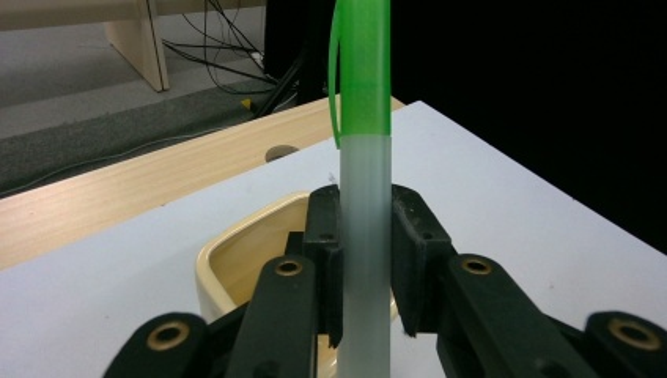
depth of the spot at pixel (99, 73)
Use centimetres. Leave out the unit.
163.3
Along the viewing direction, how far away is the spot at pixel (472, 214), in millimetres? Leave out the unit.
371
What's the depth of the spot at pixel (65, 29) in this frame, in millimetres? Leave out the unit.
1875
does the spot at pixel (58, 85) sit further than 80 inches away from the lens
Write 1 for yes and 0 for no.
0
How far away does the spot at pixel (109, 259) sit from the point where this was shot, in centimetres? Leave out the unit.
26.3
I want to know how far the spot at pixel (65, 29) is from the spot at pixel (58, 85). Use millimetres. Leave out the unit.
607
